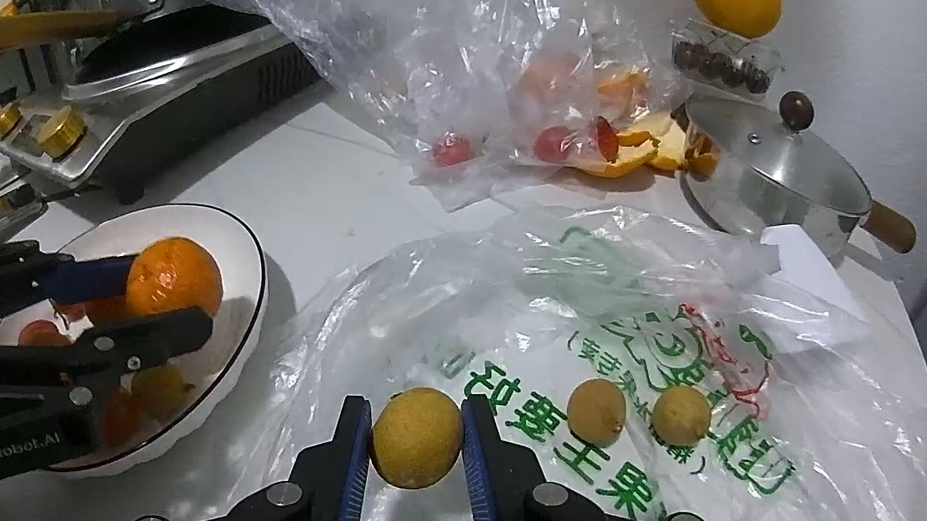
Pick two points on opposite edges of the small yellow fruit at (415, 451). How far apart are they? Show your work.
Real span ≈ 2.7 cm
Edges: (411, 490), (424, 386)
Span in pixels = √((424 - 411)² + (490 - 386)²) = 105 px
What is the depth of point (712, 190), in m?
0.27
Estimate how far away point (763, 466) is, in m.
0.15
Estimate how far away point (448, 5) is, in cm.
26.6
